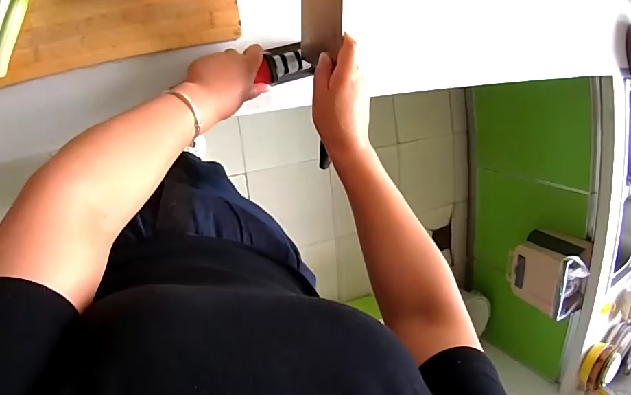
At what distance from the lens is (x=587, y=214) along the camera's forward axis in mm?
1155

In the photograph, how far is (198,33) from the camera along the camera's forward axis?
48.3 cm

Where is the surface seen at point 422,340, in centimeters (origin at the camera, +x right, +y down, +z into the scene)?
(9.5, 12.2, 34.3)

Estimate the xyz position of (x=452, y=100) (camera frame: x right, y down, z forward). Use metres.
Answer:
(0.582, -0.392, 1.671)

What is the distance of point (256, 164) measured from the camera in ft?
4.444

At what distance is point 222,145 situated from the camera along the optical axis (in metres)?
1.299

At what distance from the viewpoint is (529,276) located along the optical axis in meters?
1.270

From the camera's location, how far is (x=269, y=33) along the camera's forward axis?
21.34 inches

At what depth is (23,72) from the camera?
395 millimetres

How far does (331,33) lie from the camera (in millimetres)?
447

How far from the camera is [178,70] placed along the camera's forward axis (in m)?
0.506

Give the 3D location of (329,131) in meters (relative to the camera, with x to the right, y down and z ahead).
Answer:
(0.015, -0.071, 0.453)
